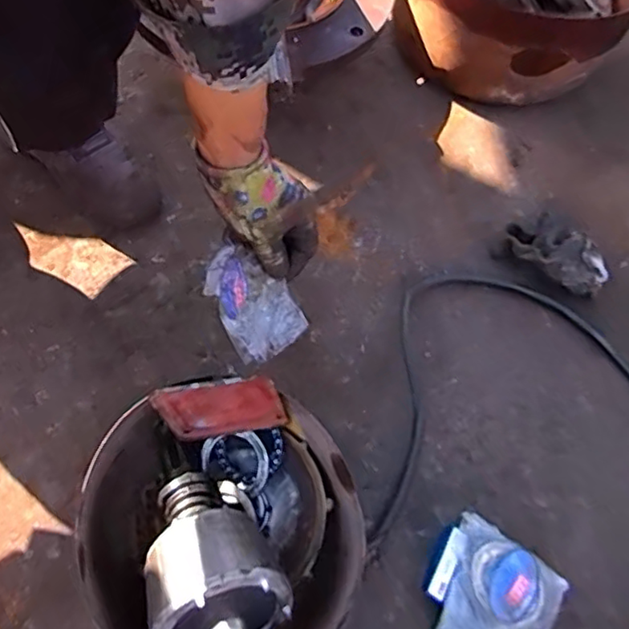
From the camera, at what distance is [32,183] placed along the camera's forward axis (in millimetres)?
664

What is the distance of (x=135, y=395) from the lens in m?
0.593

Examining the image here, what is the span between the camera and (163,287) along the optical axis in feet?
2.125

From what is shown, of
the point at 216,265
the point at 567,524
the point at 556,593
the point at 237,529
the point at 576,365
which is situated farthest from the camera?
the point at 576,365

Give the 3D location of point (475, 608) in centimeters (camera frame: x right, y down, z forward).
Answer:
(12.1, 23.0, 55.2)

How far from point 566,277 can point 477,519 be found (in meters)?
0.289

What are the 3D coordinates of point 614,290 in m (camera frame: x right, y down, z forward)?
(0.344, -0.039, 0.764)

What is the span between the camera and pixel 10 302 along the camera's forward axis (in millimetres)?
610

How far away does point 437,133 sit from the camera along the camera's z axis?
0.834 meters

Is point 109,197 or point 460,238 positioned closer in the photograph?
point 109,197

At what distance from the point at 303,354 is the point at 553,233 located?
0.343 m

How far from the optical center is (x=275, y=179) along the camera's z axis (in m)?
0.480

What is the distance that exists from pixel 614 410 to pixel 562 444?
7.8cm

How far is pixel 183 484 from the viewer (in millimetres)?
498

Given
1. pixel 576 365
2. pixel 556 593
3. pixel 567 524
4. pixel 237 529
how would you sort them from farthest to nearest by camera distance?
pixel 576 365 → pixel 567 524 → pixel 556 593 → pixel 237 529

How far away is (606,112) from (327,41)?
46.4 cm

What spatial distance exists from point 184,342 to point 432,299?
0.945 feet

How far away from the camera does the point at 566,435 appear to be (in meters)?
0.675

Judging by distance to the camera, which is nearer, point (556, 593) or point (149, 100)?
point (556, 593)

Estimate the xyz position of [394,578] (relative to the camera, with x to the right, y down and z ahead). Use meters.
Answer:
(0.061, 0.222, 0.574)

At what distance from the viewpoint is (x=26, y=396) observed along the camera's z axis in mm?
569

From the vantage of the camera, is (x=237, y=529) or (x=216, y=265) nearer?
(x=237, y=529)

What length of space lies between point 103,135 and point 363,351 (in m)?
0.399
